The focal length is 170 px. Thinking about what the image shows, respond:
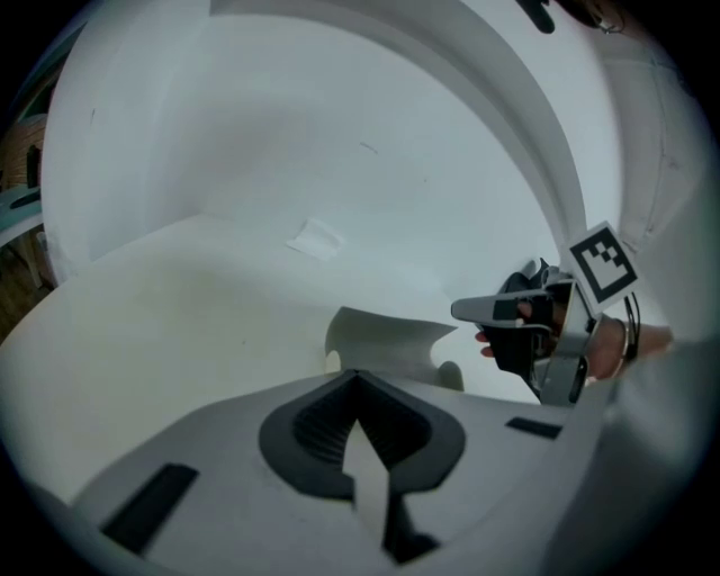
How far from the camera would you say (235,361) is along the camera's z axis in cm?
12.4

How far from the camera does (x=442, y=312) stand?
0.442 meters

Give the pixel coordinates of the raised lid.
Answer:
(386, 338)

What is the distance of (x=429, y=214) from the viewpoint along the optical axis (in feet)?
1.474

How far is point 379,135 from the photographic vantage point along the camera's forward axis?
12.58 inches

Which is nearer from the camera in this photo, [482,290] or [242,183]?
[242,183]

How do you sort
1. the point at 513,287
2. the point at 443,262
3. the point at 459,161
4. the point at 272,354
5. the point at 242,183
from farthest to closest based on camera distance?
the point at 513,287 → the point at 443,262 → the point at 459,161 → the point at 242,183 → the point at 272,354

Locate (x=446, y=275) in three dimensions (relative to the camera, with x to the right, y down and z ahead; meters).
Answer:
(0.315, -0.047, 0.582)

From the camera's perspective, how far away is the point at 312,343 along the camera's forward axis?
182 millimetres

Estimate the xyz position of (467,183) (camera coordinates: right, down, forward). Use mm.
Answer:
(326, -316, 417)

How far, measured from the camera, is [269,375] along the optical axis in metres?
0.130

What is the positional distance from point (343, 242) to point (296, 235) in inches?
4.90

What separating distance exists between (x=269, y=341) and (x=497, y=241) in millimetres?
794

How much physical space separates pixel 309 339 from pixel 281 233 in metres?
0.320

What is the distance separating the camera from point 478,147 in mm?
359

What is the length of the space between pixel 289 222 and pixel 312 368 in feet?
1.178

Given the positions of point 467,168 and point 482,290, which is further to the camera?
point 482,290

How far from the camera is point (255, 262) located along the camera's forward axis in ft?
0.860
